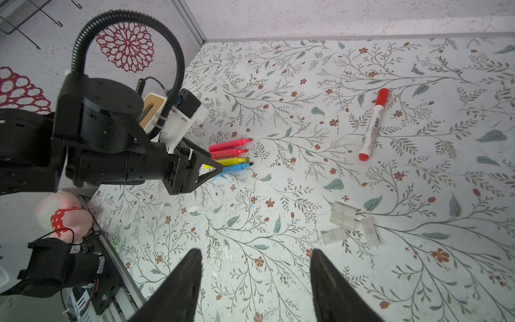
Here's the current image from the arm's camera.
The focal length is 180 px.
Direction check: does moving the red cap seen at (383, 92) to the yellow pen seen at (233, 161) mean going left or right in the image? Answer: Left.
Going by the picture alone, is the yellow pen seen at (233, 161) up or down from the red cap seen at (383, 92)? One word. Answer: Down.
